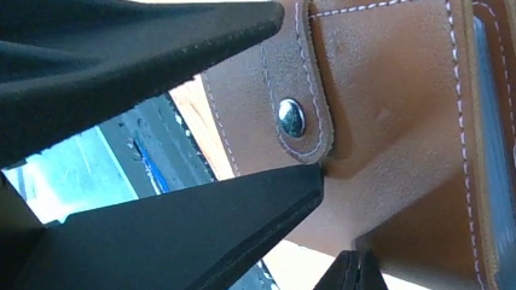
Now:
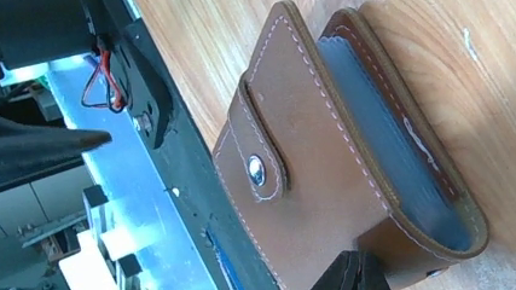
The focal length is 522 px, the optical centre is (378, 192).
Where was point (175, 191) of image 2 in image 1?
hidden
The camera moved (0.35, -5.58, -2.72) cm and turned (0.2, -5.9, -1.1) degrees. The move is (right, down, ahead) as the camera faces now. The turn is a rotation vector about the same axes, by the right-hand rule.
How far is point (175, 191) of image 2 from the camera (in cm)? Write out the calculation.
Match in image 1: hidden, so can't triangulate
Depth by eye ≈ 36.1 cm
